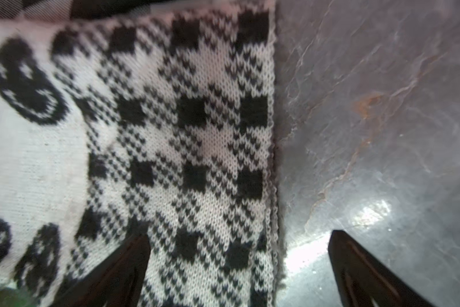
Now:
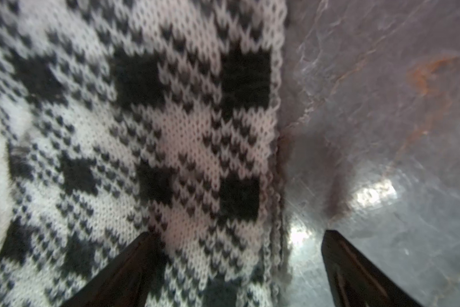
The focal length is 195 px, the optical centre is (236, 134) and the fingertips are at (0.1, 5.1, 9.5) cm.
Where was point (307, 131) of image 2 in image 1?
[294, 143]
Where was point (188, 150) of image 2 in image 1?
[217, 153]
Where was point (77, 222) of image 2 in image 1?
[136, 207]
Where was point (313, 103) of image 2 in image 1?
[296, 124]
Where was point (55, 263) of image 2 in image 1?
[118, 238]
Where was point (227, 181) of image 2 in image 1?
[242, 173]
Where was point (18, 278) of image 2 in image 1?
[90, 250]
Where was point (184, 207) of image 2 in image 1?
[213, 192]
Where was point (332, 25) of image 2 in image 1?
[306, 75]
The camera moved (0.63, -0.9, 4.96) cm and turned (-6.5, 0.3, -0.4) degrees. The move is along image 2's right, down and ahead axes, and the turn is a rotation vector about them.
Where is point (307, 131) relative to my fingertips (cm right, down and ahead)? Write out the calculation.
Match in image 1: (294, 143)
Lens distortion: small
With the camera's turn undone = (294, 143) rotated by (6.5, -0.3, 0.4) degrees = (293, 121)
Disparity in x = 293 - 307 = -14 px
Pixels from centre = 293 - 236 = 57 px
Depth = (focal length * move right - pixels from centre * move ahead) / disparity = (195 * 0.63 - 57 * 4.96) / (-14) = (122.85 - 282.72) / (-14) = -159.87 / (-14) = 11.4 cm
Right of the camera = (x - centre x) * depth / focal length = (307 - 236) * 11.4 / 195 = 4.2 cm
Down from the camera = (y - centre y) * depth / focal length = (131 - 134) * 11.4 / 195 = -0.2 cm
Offset = (right, down, depth) - fingertips = (4.2, -0.2, 11.4) - (0.1, 5.1, 9.5) = (4.1, -5.3, 1.9) cm
If I closed now, would that point be between the fingertips? no
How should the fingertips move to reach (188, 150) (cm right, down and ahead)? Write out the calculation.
Match in image 1: (217, 153)
Lens distortion: small
With the camera's turn undone = (217, 153) rotated by (6.5, -0.3, 0.4) degrees = (216, 131)
Disparity in x = 216 - 188 = 28 px
Pixels from centre = 216 - 236 = -20 px
Depth = (focal length * move right - pixels from centre * move ahead) / disparity = (195 * 0.63 - (-20) * 4.96) / 28 = (122.85 - (-99.2)) / 28 = 222.05 / 28 = 7.9 cm
Right of the camera = (x - centre x) * depth / focal length = (188 - 236) * 7.9 / 195 = -1.9 cm
Down from the camera = (y - centre y) * depth / focal length = (150 - 134) * 7.9 / 195 = 0.6 cm
Offset = (right, down, depth) - fingertips = (-1.9, 0.6, 7.9) - (0.1, 5.1, 9.5) = (-2.0, -4.5, -1.6) cm
If I closed now, would that point be between the fingertips? no
